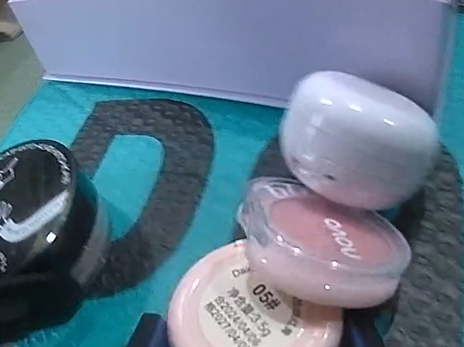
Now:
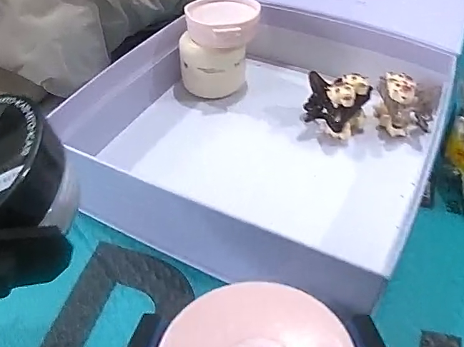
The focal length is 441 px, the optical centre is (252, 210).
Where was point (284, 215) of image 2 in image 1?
hidden
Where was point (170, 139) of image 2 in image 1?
hidden
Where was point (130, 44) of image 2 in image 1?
out of view
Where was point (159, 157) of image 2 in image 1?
hidden
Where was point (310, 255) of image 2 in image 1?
[341, 0]
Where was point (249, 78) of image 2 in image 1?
out of view
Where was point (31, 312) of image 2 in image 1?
hidden
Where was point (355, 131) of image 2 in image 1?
out of view
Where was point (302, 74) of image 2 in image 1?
out of view
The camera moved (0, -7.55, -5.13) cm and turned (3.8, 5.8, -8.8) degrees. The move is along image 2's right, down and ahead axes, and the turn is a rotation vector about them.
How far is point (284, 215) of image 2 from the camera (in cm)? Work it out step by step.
In image 1: hidden, so can't triangulate
Depth ≈ 27.1 cm
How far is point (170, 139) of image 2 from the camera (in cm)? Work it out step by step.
In image 1: hidden, so can't triangulate
Depth ≈ 31.8 cm
